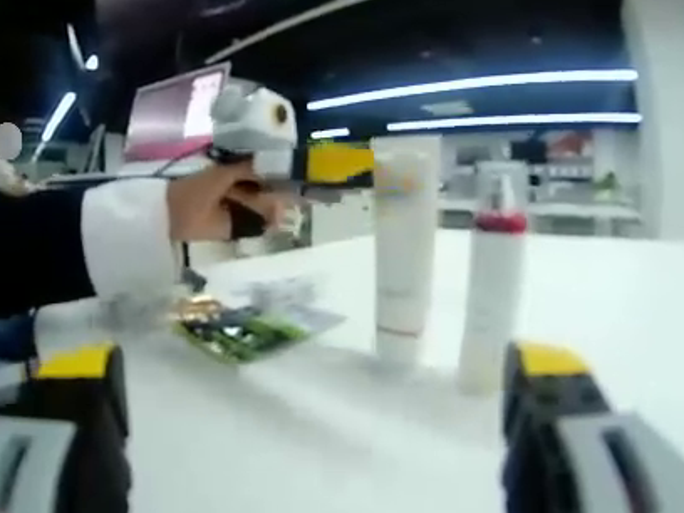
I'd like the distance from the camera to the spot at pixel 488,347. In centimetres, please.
roughly 24.6 centimeters
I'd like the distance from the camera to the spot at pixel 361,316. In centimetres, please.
roughly 46.5 centimeters
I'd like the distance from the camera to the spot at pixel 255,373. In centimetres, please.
roughly 30.8 centimeters
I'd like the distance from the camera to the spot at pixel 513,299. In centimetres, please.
roughly 23.6 centimeters
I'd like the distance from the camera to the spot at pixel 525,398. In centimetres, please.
roughly 7.8 centimeters
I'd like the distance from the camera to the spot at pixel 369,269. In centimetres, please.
roughly 72.4 centimeters
